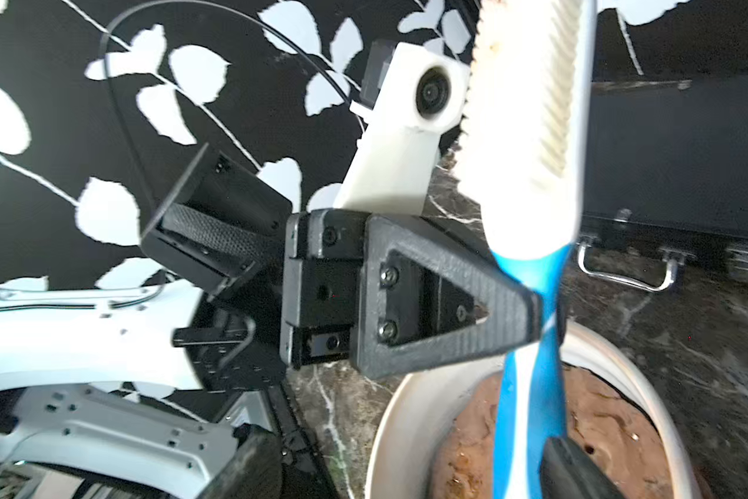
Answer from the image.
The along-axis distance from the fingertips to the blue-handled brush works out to 2 inches.
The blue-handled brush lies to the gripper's right.
